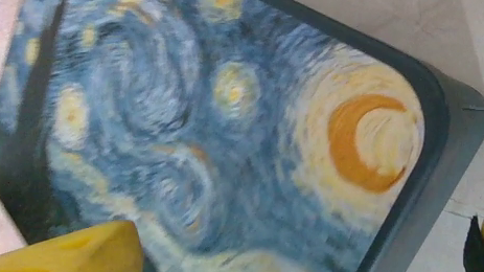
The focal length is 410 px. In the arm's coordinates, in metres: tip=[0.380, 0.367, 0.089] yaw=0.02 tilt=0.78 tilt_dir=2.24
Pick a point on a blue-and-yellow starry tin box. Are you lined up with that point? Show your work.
Blue-and-yellow starry tin box: at (213, 107)
Going straight down, the gripper lands at: (307, 242)
Offset right in the picture ≈ -0.026 m
Offset up in the picture ≈ 0.032 m
Picture right, in the arm's axes = (cos(yaw), sin(yaw)) = (cos(0.02), sin(0.02)) = (1.000, 0.020)
Picture up, in the arm's axes = (-sin(yaw), cos(yaw)) = (-0.020, 1.000)
Move = offset right × picture right + offset up × picture up = -0.026 × (1.000, 0.020) + 0.032 × (-0.020, 1.000) = (-0.027, 0.031) m
Target = tip + move = (0.380, 0.367) + (-0.027, 0.031) = (0.353, 0.398) m
Length of the move = √((-0.027)² + 0.031²) = 0.041 m
Lined up (within 0.02 m)? 0.041 ≥ 0.02, so no
